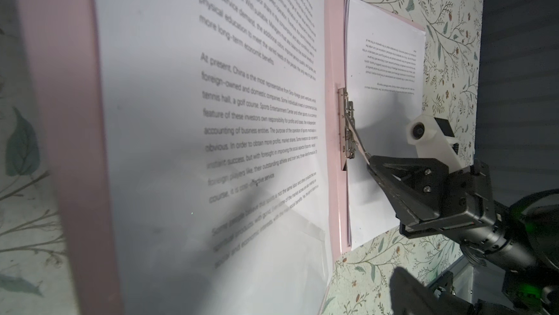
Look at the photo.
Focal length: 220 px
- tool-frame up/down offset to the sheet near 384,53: Up 0.073m
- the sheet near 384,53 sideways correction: Right 0.150m
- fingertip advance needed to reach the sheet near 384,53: 0.278m
